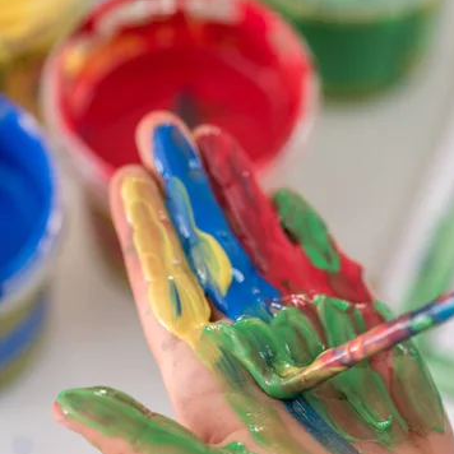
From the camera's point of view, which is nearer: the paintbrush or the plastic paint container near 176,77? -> paintbrush
